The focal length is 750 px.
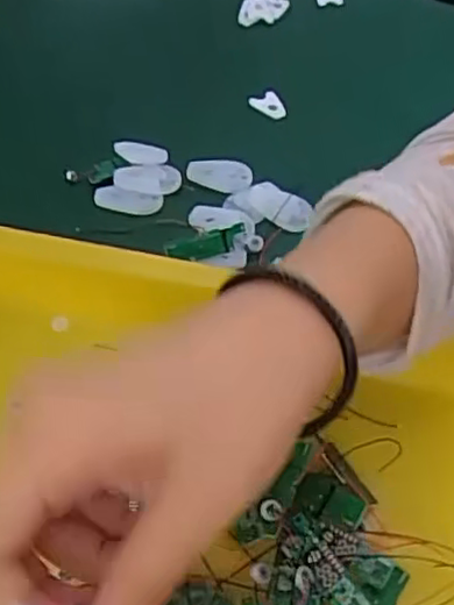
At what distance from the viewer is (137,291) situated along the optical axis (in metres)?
0.346

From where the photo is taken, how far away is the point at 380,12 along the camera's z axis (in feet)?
1.872

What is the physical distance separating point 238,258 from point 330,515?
15.0 cm

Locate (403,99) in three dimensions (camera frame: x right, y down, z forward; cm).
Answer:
(14.5, -16.5, 63.8)

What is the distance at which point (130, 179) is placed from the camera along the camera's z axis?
0.416m

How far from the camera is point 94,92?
0.592 metres

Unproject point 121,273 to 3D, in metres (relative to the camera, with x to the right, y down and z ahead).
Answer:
(-0.048, -0.012, 0.344)

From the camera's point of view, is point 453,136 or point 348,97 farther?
point 348,97

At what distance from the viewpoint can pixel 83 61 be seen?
57.0cm

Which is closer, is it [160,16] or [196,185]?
[196,185]

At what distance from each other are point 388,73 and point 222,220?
0.277m

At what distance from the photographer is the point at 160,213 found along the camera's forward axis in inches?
16.02

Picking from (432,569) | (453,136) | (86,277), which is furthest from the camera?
(86,277)

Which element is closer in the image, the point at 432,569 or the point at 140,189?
the point at 432,569

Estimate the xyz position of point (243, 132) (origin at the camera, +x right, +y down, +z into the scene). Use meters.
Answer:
(0.014, -0.137, 0.630)

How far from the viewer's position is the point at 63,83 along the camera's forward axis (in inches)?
22.93

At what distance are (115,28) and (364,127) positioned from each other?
21.8 cm

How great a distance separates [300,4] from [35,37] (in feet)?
0.621

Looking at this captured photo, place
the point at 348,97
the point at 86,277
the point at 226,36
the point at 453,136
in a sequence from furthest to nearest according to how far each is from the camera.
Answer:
the point at 348,97
the point at 226,36
the point at 86,277
the point at 453,136

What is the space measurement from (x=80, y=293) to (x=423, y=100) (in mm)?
405

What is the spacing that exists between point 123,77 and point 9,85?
0.278 ft

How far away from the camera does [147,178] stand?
0.415 m

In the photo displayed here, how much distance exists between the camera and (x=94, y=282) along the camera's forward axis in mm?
346
